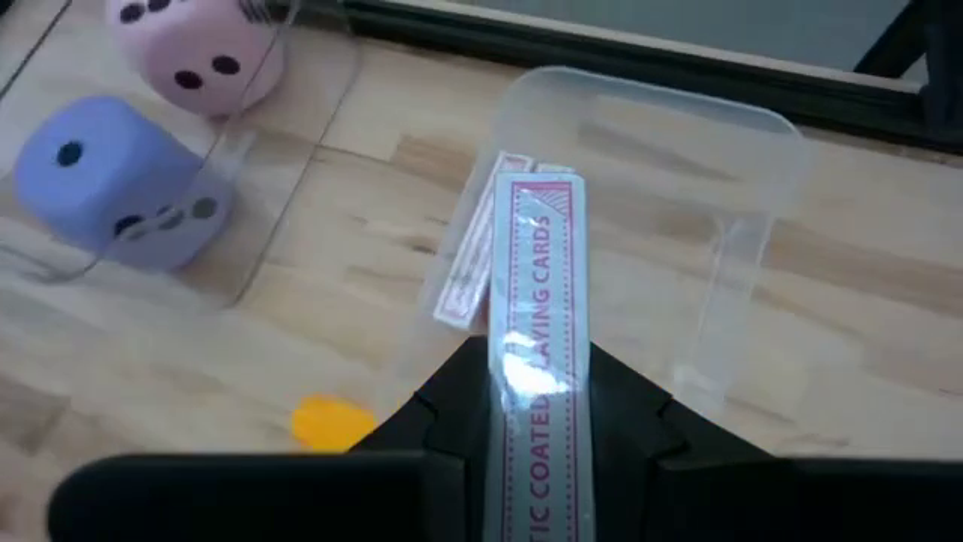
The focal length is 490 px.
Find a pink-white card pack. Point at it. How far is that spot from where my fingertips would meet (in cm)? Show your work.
Where the fingertips would meet: pixel (530, 357), depth: about 10.9 cm
Pink-white card pack: pixel (537, 286), depth: about 9.3 cm
Forward = object depth - fingertip depth = 9.3 - 10.9 = -1.6 cm
Right of the fingertips: about 0.0 cm
Down from the fingertips: about -1.6 cm
Straight-line distance = sqrt(forward^2 + right^2 + down^2) = sqrt((-1.6)^2 + 0.0^2 + (-1.6)^2) = 2.3 cm
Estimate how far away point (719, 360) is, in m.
0.268
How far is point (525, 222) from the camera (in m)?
0.098
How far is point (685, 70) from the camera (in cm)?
31.5
